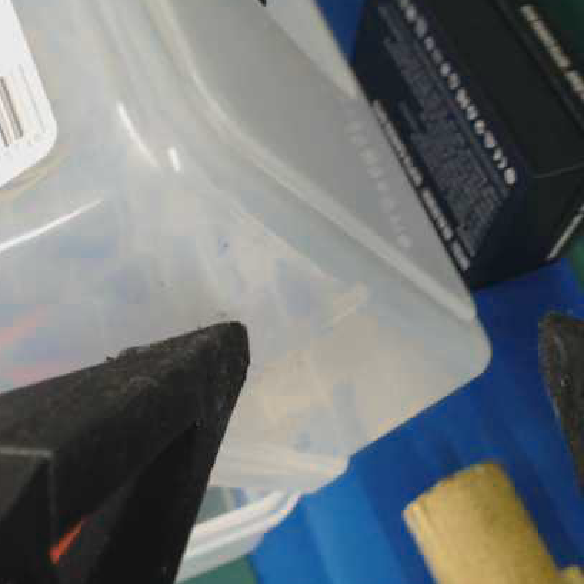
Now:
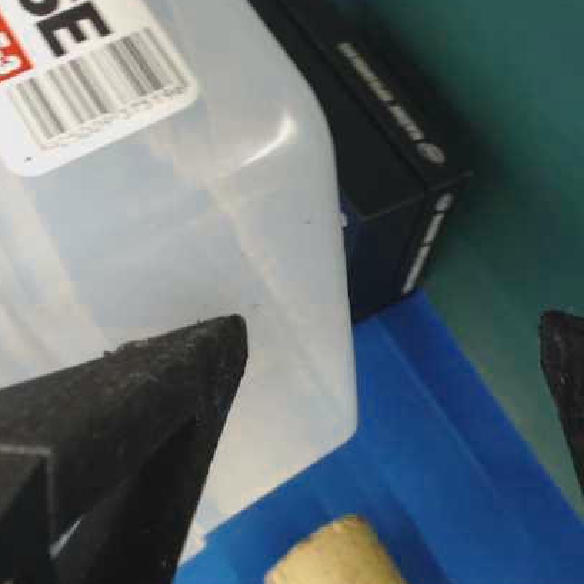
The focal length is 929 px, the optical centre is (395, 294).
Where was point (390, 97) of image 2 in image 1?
[568, 63]
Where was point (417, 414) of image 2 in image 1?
hidden
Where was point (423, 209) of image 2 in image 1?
out of view
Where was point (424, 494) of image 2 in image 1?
[554, 455]
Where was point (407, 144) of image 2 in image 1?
[581, 110]
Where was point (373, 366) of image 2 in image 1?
[512, 326]
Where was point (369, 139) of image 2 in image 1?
[545, 101]
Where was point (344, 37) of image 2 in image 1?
[527, 1]
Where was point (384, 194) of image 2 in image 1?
[557, 156]
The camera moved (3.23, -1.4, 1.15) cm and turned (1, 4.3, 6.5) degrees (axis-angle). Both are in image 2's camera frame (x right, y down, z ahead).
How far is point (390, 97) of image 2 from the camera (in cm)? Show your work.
In image 1: (568, 63)
Lens distortion: small
With the camera's turn undone = (568, 63) rotated by (-1, -4.3, -6.5) degrees = (470, 68)
Disparity in x = 470 - 390 = 80 px
Pixels from centre = 470 - 395 = 75 px
Depth = (focal length × move right - pixels from centre × move ahead) / disparity = (929 × 3.23 - 75 × 1.15) / 80 = (3000.67 - 86.25) / 80 = 2914.42 / 80 = 36.4 cm
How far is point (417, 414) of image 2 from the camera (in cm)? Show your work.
In image 1: hidden, so can't triangulate
Depth by eye ≈ 39.1 cm
